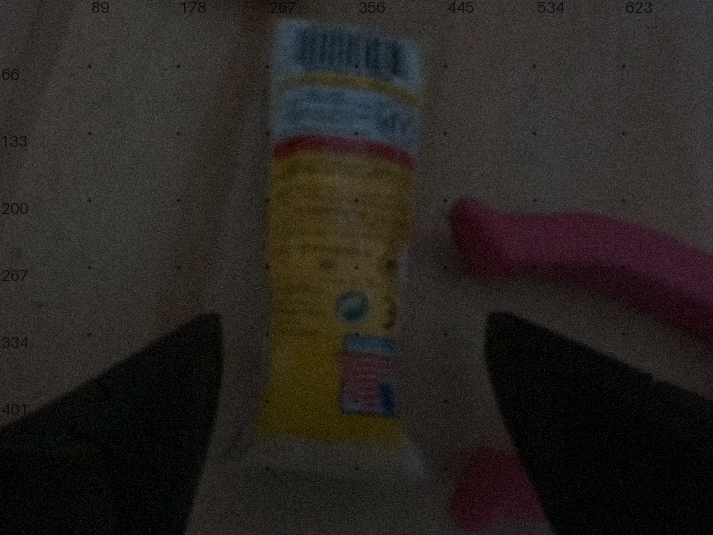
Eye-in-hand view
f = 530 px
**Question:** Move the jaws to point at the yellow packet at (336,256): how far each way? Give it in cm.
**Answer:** 0 cm to the left and 2 cm up

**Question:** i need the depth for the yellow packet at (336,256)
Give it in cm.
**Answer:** 9 cm

